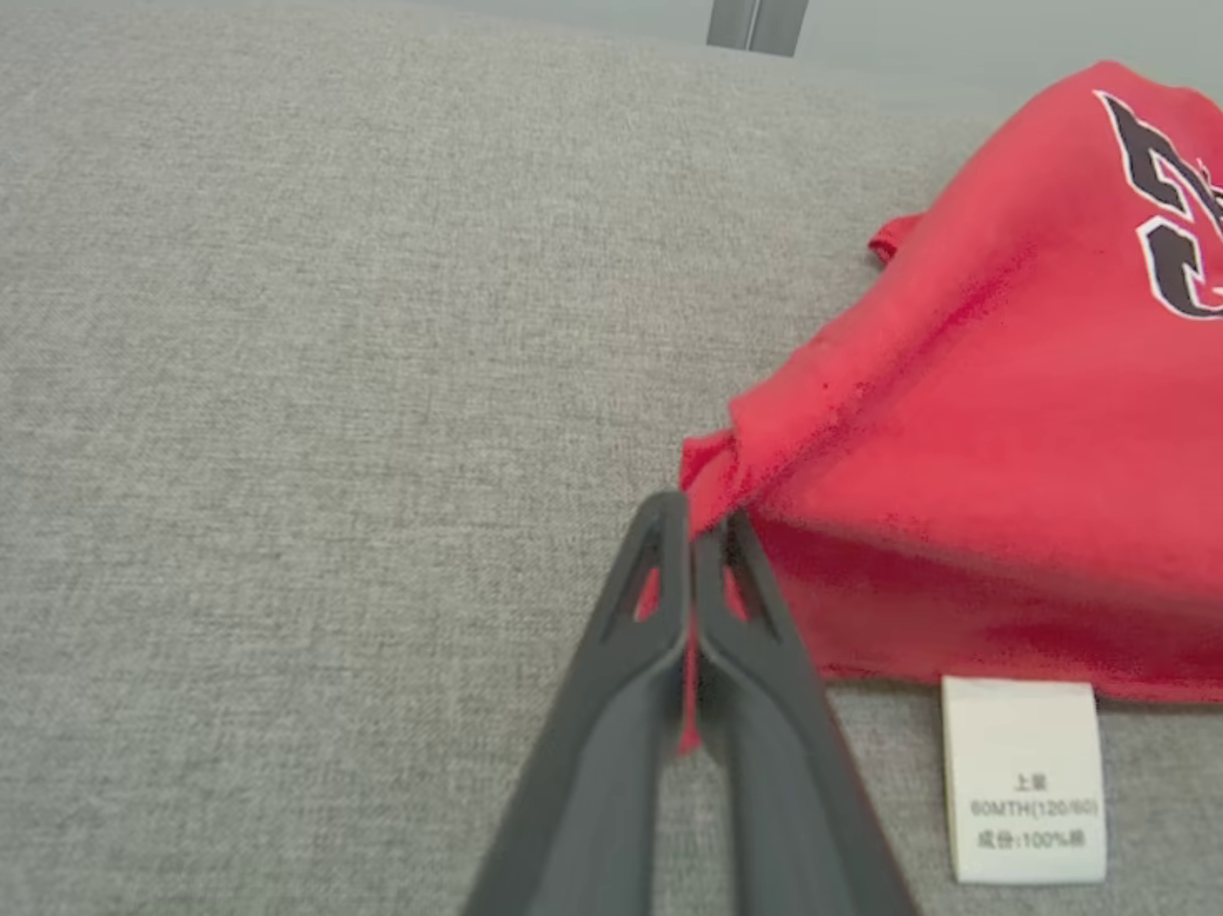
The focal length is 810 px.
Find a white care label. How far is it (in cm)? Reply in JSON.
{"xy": [1023, 733], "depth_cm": 13.9}
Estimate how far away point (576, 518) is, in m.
0.157
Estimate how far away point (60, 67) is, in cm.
24.5
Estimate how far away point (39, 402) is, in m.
0.155
